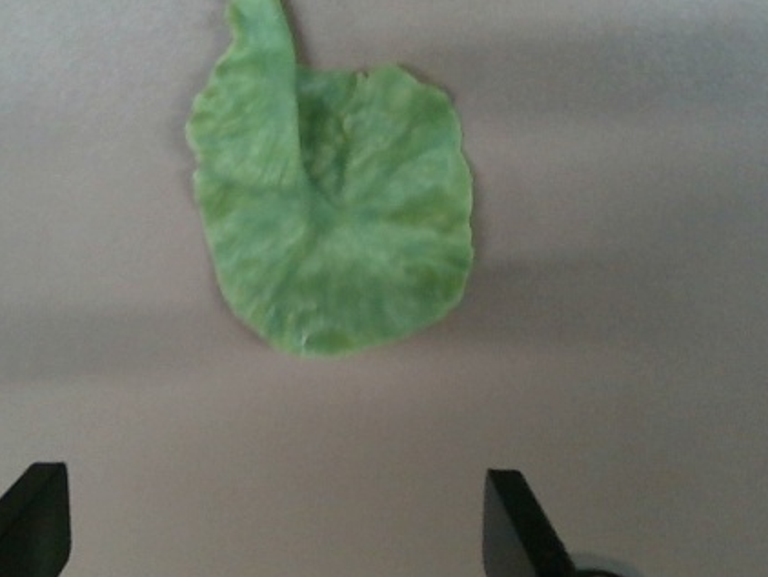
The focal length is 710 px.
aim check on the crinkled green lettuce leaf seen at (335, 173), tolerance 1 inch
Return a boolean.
False
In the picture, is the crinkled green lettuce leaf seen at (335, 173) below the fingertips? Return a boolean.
False.
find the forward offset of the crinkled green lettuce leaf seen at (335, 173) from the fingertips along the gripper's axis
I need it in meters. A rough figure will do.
0.11 meters.
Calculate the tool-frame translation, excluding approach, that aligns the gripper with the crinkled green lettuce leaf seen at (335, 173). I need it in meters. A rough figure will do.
Right: 0.02 meters, then up: 0.08 meters.
